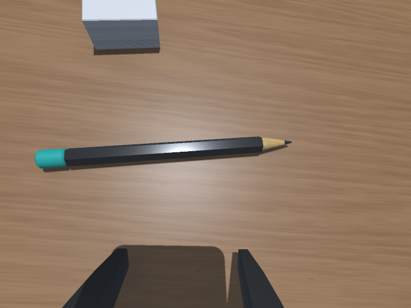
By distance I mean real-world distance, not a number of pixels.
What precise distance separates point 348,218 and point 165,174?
0.352ft

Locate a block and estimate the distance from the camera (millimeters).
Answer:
(122, 23), 128 millimeters

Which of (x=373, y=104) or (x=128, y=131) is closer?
(x=128, y=131)

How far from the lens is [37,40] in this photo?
0.14 meters

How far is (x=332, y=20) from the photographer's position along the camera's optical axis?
0.17 m

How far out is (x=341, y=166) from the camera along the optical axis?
0.14 meters

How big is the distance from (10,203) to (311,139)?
168 millimetres

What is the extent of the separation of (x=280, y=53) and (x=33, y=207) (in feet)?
0.57

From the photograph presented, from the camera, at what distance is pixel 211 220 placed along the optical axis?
125 mm

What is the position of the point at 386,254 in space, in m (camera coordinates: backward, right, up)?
(-0.131, 0.102, -0.056)

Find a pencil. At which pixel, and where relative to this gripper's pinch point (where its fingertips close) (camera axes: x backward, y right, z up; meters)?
(153, 151), offset (-0.010, -0.016, 0.051)

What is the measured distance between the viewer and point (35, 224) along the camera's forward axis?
11.5 cm

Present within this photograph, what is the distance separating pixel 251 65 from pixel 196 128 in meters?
0.06

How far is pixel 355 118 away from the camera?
0.15 m

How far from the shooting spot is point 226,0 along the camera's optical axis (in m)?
0.17

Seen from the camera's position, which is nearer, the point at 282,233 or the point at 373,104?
the point at 282,233

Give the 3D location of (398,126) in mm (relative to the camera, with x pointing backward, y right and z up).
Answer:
(-155, 128, 19)

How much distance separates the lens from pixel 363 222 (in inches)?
5.29
